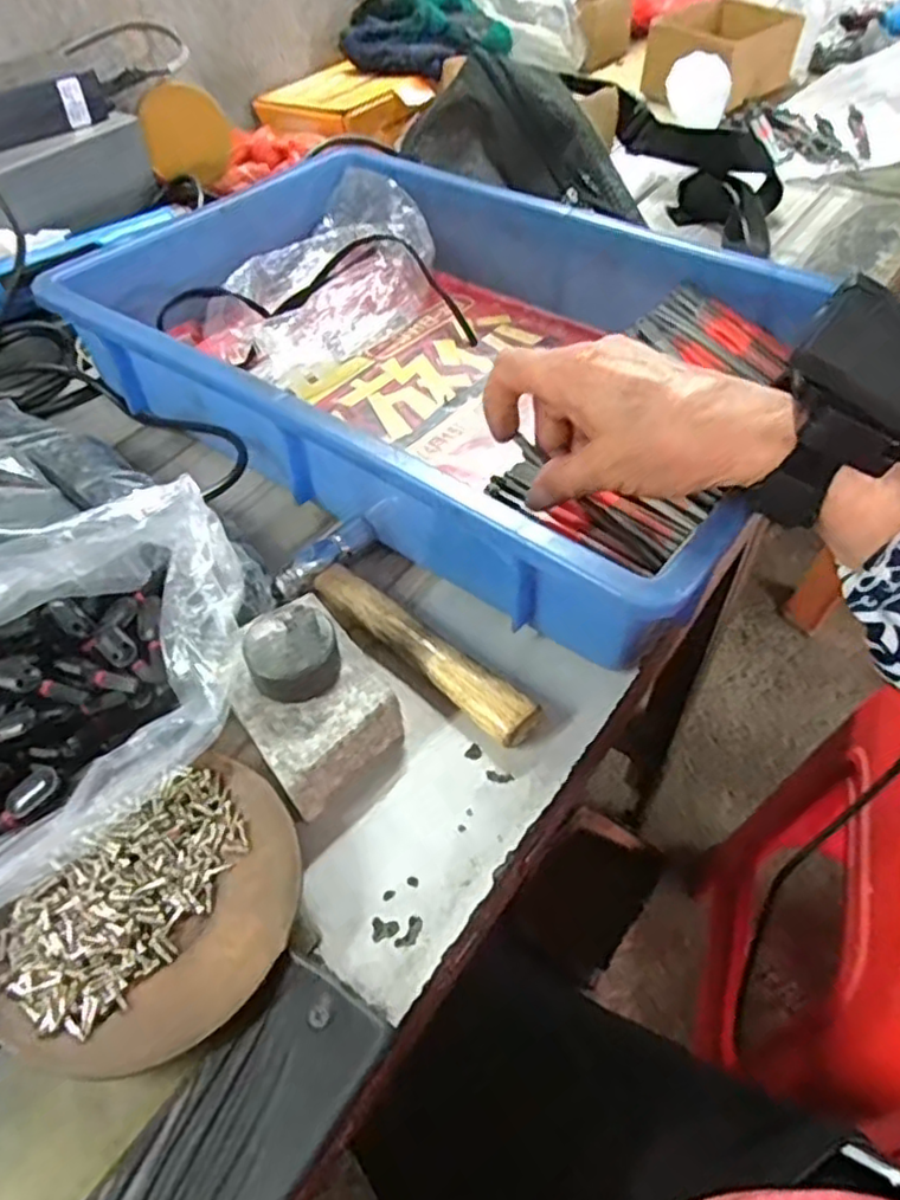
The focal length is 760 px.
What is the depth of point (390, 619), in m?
0.362
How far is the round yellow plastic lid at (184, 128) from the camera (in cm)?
61.6
